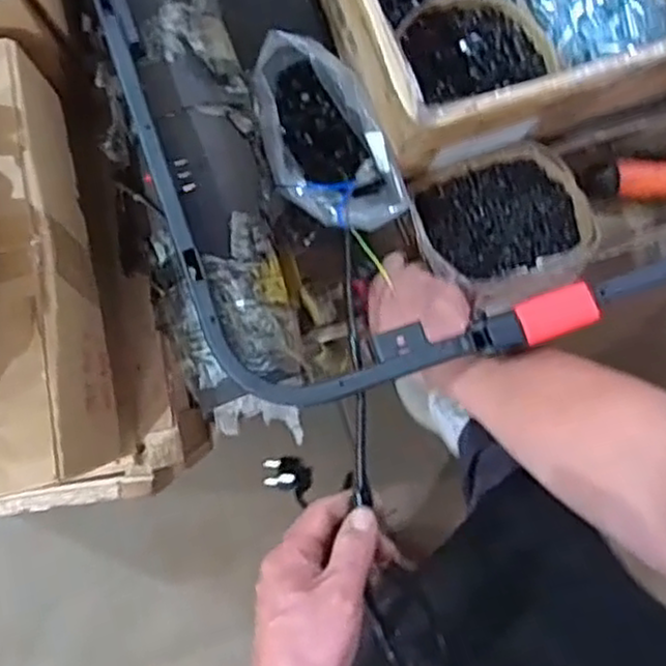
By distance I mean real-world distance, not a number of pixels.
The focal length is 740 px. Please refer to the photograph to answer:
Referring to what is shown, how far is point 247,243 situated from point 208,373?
10.8cm

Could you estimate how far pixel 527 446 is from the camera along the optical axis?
544mm

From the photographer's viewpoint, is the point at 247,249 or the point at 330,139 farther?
the point at 330,139

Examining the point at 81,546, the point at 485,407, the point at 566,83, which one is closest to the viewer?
the point at 485,407

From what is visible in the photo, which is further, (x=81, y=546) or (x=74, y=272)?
(x=81, y=546)

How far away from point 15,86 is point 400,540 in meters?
1.040

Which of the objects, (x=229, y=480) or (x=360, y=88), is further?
(x=229, y=480)

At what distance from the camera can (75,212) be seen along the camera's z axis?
24.77 inches

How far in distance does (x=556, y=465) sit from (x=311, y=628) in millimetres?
188

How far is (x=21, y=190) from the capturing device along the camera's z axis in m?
0.532

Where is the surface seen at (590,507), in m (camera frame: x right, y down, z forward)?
(0.152, 0.098, 0.494)

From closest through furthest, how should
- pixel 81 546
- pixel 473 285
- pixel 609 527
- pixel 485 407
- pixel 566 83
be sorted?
pixel 609 527 < pixel 485 407 < pixel 566 83 < pixel 473 285 < pixel 81 546

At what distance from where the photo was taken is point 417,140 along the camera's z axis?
659 mm

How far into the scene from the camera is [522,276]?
73.5cm

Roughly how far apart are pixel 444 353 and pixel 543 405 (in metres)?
0.077

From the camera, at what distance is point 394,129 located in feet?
2.237

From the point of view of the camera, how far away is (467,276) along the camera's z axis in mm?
739

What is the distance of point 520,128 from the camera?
75.6 centimetres

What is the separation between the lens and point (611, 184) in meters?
0.832

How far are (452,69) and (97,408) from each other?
476mm

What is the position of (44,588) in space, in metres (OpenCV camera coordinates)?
(-0.545, 0.465, 1.457)

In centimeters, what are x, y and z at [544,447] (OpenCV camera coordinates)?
(13.4, 6.9, 52.3)
